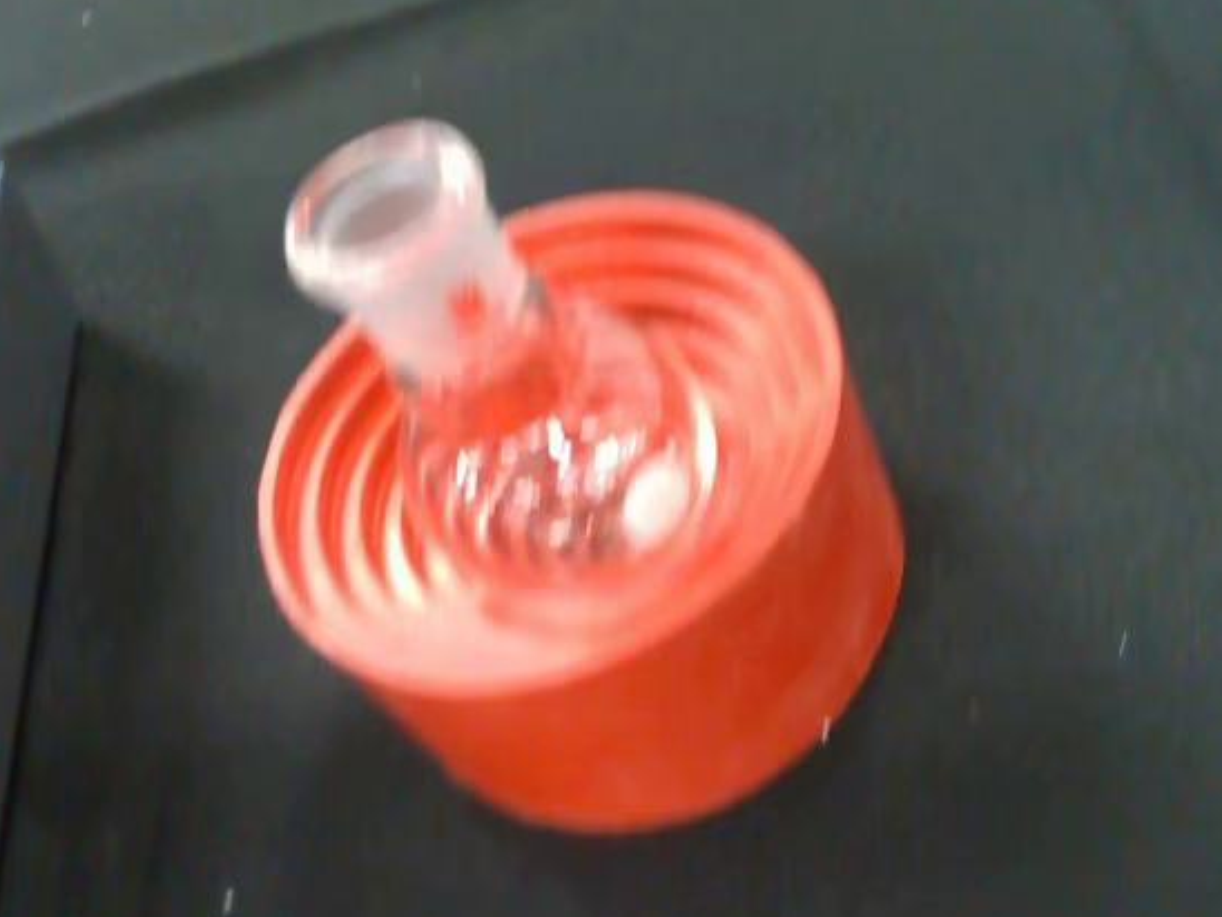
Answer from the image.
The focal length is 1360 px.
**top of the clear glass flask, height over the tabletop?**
Around 0.094 m

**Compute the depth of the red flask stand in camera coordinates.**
Around 0.186 m

